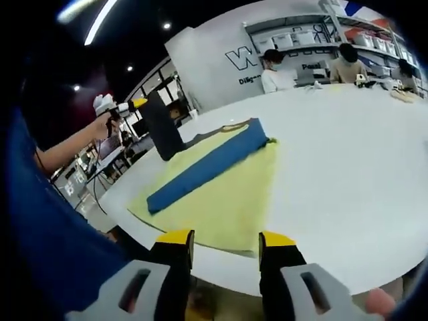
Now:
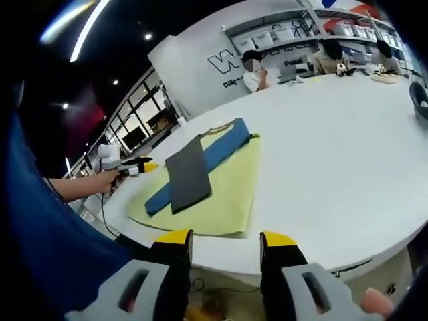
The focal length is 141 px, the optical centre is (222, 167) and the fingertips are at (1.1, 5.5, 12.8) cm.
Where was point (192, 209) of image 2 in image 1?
[198, 213]
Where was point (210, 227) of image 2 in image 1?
[216, 238]
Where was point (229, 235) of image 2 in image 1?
[237, 252]
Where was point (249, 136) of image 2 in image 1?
[265, 139]
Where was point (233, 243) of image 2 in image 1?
[240, 259]
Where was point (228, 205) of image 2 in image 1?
[238, 214]
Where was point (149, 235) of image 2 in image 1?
[150, 235]
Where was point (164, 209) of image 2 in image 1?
[167, 209]
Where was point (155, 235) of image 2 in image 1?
[156, 236]
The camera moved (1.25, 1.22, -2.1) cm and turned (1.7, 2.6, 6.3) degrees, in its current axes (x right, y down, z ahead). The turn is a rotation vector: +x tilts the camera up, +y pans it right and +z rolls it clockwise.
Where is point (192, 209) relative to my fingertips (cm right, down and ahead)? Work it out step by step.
In image 1: (198, 213)
Lens distortion: small
Without the rotation = (198, 213) rotated by (-1.7, -2.6, -6.3) degrees = (197, 221)
Disparity in y = 221 - 209 = 12 px
Pixels from centre = 221 - 167 = 54 px
Depth = (focal length · move down - pixels from centre · move ahead) / disparity = (141 · 1.22 - 54 · (-2.1)) / 12 = (172.02 - (-113.4)) / 12 = 285.42 / 12 = 23.8 cm
Right of the camera ≈ -5.2 cm
Down from the camera ≈ 7.5 cm
From the fingertips = (right, down, depth) - fingertips = (-5.2, 7.5, 23.8) - (1.1, 5.5, 12.8) = (-6.3, 2.0, 11.0) cm
Between the fingers? no
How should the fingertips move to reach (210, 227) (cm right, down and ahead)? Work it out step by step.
In image 1: (216, 238)
Lens distortion: too large to triangulate
Estimated depth ≈ 18.1 cm
Right of the camera ≈ -1.7 cm
Down from the camera ≈ 8.3 cm
From the fingertips = (right, down, depth) - fingertips = (-1.7, 8.3, 18.1) - (1.1, 5.5, 12.8) = (-2.8, 2.8, 5.3) cm
Between the fingers? no
